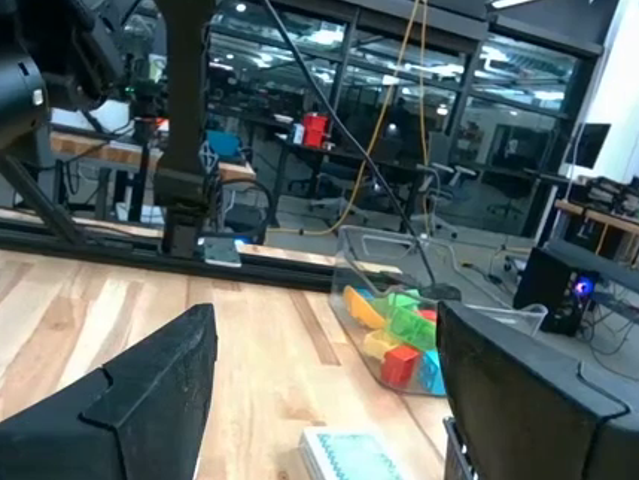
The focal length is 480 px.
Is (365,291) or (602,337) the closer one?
(365,291)

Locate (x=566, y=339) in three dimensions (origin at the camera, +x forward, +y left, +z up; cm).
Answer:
(321.3, -159.8, -64.3)

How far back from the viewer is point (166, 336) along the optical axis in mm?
86

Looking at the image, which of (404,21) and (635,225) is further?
(404,21)

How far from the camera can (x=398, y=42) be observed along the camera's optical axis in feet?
14.646

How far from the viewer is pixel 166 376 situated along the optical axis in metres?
0.072

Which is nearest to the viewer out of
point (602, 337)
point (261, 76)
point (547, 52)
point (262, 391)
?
point (262, 391)

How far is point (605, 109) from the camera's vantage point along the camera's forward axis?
14.645 ft

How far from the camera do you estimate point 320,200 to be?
433.5 centimetres

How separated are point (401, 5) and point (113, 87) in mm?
4625

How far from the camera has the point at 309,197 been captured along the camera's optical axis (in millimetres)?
4307

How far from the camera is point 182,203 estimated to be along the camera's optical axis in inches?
24.84

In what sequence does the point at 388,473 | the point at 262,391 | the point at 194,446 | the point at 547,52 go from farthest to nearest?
the point at 547,52
the point at 262,391
the point at 388,473
the point at 194,446

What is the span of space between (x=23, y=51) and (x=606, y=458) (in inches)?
10.47

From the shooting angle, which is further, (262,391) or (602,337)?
(602,337)

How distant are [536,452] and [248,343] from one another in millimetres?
452

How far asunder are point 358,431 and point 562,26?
5.359 metres

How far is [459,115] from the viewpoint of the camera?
15.859ft

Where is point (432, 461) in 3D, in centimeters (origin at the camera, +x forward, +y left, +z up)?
(40.0, -9.3, -18.2)

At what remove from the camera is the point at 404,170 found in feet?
14.951

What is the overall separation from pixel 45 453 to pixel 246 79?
449.5cm

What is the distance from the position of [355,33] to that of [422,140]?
1172mm

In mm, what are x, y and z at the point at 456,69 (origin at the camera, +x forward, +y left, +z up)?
(4709, -1302, 1629)
